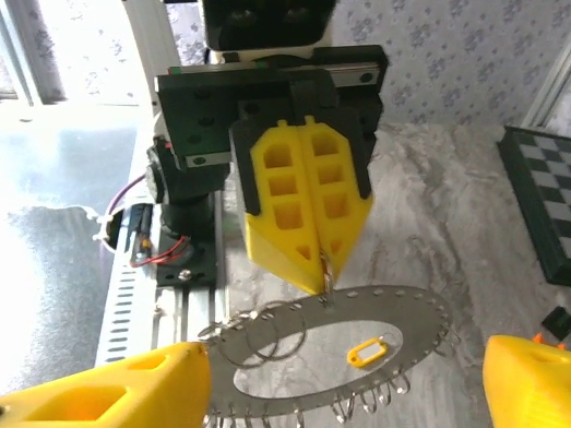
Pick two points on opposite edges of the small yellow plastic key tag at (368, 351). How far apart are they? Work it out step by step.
Actual size ≈ 5.0 cm
Edge pixels: (348, 362), (386, 343)
Apparent size = sqrt((386 - 348)^2 + (362 - 343)^2) = 42 px
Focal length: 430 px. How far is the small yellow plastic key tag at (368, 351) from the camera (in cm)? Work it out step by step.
Depth = focal length * actual size / apparent size = 430 * 5.0 / 42 = 51.2 cm
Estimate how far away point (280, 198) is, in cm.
15.9
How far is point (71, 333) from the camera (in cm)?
44.5
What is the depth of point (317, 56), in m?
0.193
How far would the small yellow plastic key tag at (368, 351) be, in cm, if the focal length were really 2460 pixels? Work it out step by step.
Depth = focal length * actual size / apparent size = 2460 * 5.0 / 42 = 292.9 cm
